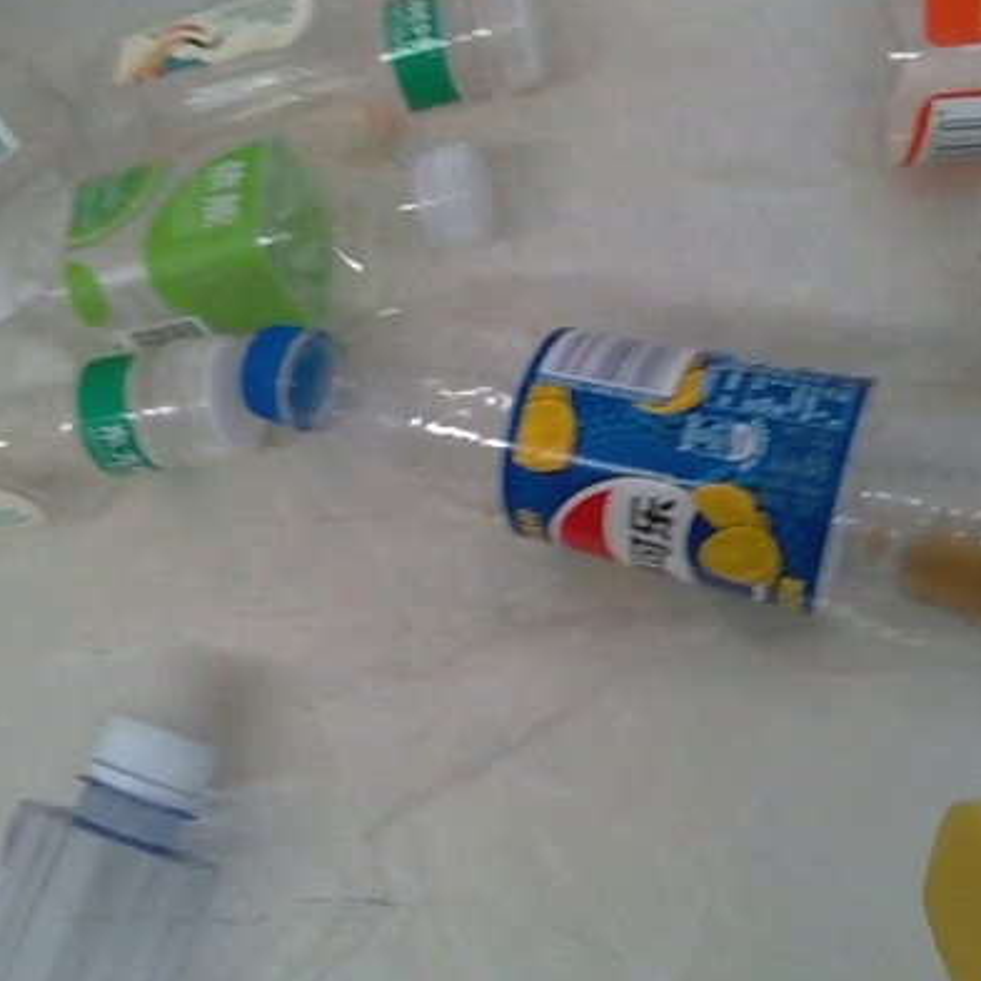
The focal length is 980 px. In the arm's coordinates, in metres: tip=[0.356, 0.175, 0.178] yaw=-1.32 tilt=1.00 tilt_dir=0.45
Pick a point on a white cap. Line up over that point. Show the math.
White cap: pixel (450, 180)
Going straight down, the gripper lands at: (650, 965)
Gap right in the picture ≈ -0.028 m
Gap up in the picture ≈ 0.216 m
Picture right, in the arm's axes = (cos(yaw), sin(yaw)) = (cos(-1.32), sin(-1.32)) = (0.248, -0.969)
Picture up, in the arm's axes = (-sin(yaw), cos(yaw)) = (0.969, 0.248)
Move = gap right × picture right + gap up × picture up = -0.028 × (0.248, -0.969) + 0.216 × (0.969, 0.248) = (0.202, 0.081) m
New position = tip + move = (0.356, 0.175) + (0.202, 0.081) = (0.558, 0.256) m
Distance to move = √(0.202² + 0.081²) = 0.218 m
Already lined up (within 0.02 m)? 0.218 ≥ 0.02, so no
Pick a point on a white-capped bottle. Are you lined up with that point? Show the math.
White-capped bottle: pixel (323, 63)
Going straight down, the gripper lands at: (650, 965)
Gap right in the picture ≈ -0.069 m
Gap up in the picture ≈ 0.276 m
Picture right, in the arm's axes = (cos(yaw), sin(yaw)) = (cos(-1.32), sin(-1.32)) = (0.248, -0.969)
Picture up, in the arm's axes = (-sin(yaw), cos(yaw)) = (0.969, 0.248)
Move = gap right × picture right + gap up × picture up = -0.069 × (0.248, -0.969) + 0.276 × (0.969, 0.248) = (0.250, 0.135) m
New position = tip + move = (0.356, 0.175) + (0.250, 0.135) = (0.606, 0.310) m
Distance to move = √(0.250² + 0.135²) = 0.284 m
Lined up (within 0.02 m)? 0.284 ≥ 0.02, so no
